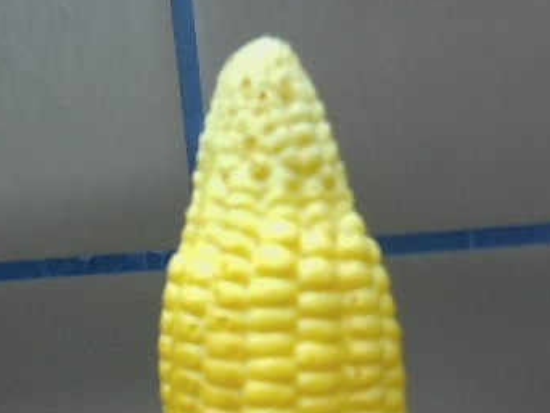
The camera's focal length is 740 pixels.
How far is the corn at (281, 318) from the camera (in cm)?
12.1
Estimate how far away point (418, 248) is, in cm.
33.3
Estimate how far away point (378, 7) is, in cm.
31.7
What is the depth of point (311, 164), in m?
0.124
